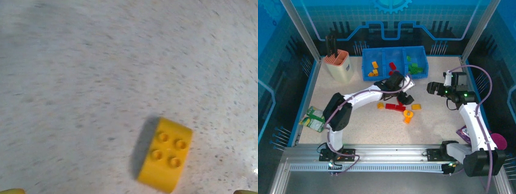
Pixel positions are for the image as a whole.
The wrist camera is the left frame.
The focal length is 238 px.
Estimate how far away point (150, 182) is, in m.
0.199
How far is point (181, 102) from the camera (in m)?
0.235
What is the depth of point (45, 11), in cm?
25.4
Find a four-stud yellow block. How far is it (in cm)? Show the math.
Pixel: (164, 162)
Edge pixels: (154, 188), (178, 123)
Size in pixels = √((178 − 154)² + (188 − 123)²) = 69 px
True size ≈ 6.0 cm
Distance = focal length × true size ÷ size in pixels = 238 × 6.0 ÷ 69 = 20.7 cm
